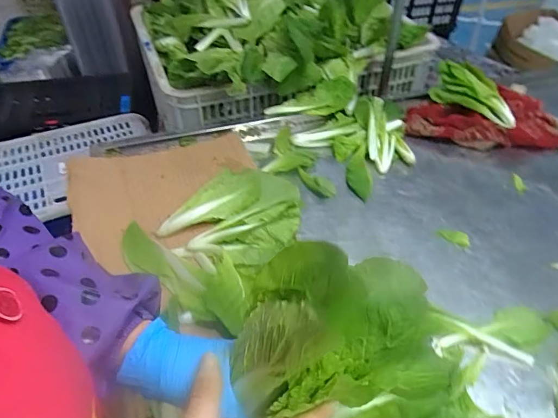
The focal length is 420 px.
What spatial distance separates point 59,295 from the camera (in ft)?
1.04

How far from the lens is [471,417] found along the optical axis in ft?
1.41

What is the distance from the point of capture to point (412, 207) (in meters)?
0.65

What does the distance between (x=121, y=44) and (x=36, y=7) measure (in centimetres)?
67.3

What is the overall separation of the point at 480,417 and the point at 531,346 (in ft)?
0.41

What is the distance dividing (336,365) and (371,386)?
42 mm

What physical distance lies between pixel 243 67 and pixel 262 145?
0.500 feet

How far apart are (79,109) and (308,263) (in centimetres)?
108.8

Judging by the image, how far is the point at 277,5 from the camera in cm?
79.9

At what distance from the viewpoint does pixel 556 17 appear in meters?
1.73

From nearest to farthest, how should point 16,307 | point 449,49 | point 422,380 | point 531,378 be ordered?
point 16,307
point 422,380
point 531,378
point 449,49

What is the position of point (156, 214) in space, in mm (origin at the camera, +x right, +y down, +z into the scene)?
(-175, 8, 614)

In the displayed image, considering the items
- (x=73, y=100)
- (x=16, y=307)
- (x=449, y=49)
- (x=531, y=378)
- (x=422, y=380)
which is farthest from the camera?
(x=449, y=49)

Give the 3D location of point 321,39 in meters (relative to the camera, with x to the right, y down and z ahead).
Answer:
(0.082, -0.323, 0.798)

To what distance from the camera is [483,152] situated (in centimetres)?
74.7

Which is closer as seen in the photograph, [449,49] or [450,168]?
[450,168]

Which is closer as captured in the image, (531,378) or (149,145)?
(531,378)

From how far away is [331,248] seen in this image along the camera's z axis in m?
0.29

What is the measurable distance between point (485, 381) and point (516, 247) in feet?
0.74

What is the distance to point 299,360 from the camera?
0.883 ft

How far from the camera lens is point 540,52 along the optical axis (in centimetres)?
155.8

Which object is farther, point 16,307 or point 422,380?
point 422,380

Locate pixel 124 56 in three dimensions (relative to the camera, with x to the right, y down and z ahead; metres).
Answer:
(-0.459, -0.457, 1.289)
